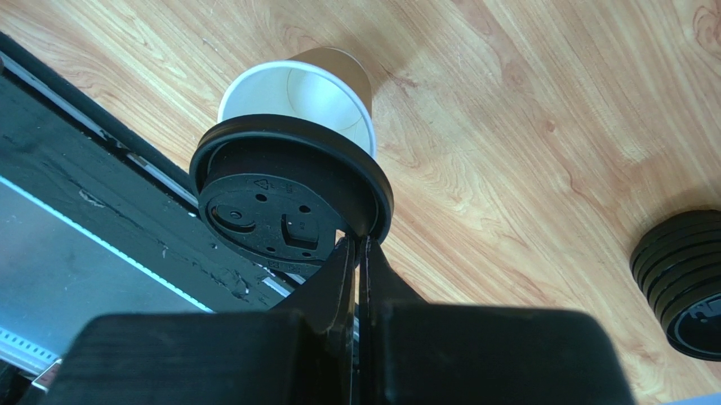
Q: depth from camera for the black lid at pixel (x=288, y=211)
(Unit: mm) Just the number.
A: 140
Q: Measure the black lid at pixel (x=288, y=211) to pixel (x=320, y=318), straight line. (Unit: mm) Just the number.
A: 103
Q: Between pixel (x=627, y=95) and pixel (x=196, y=78), what's closest to the camera?
A: pixel (x=627, y=95)
Q: Please tell me the depth of pixel (x=320, y=318) as seen from the camera. (Unit: mm) Just the number.
A: 40
Q: How far are pixel (x=156, y=68) and pixel (x=627, y=95) from each other in mm? Just the number.
A: 344
Q: I need to know if pixel (x=156, y=68) is closer than 100 mm to the camera. Reply YES or NO.
A: NO
